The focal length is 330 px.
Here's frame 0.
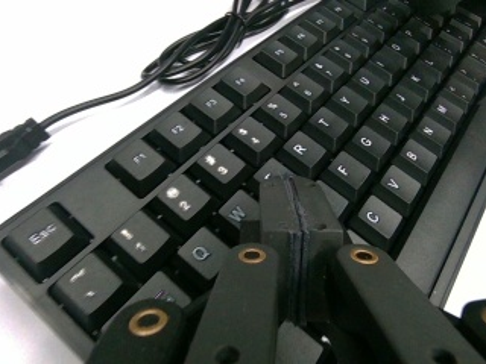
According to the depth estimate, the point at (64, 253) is 10.2 centimeters from the camera.
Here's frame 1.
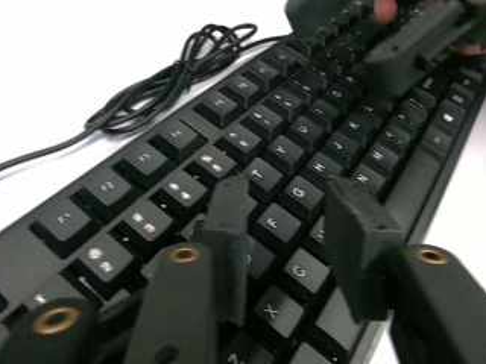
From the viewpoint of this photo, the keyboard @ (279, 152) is 15.2 centimeters away.
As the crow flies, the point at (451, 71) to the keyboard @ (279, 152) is 15.6 centimeters.
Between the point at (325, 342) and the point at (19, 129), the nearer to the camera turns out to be the point at (325, 342).
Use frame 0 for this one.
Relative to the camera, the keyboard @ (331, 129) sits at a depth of 13.8 centimeters.
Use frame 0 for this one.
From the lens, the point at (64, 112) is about 14.2 centimeters away.
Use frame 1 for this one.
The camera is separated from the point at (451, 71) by 21.9 centimeters.
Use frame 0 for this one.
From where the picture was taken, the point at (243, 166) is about 12.3 centimeters away.
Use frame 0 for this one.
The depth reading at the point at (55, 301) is 9.7 centimeters.
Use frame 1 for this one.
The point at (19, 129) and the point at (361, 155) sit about 17.2 centimeters from each other.
